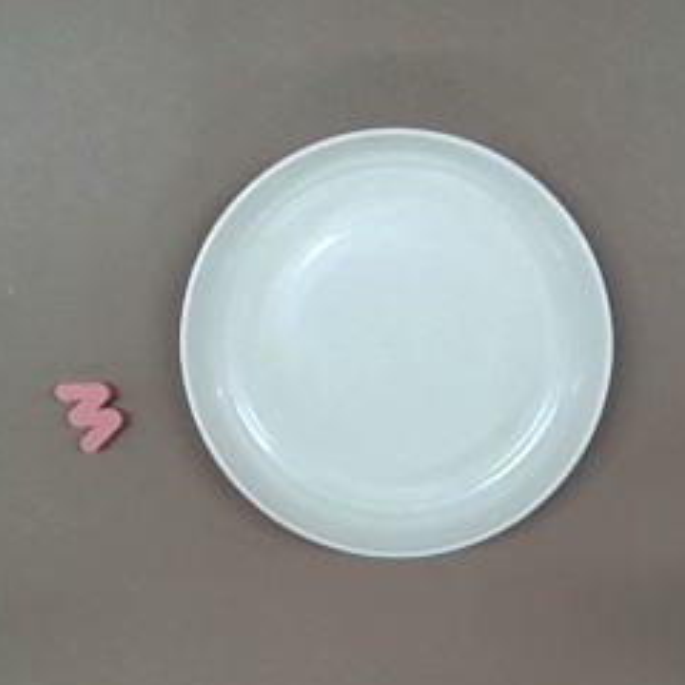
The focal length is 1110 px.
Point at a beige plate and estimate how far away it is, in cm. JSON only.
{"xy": [398, 341], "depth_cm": 52.7}
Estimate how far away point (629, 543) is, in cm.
54.5
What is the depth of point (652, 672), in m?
0.557
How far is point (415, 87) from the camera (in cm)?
51.1
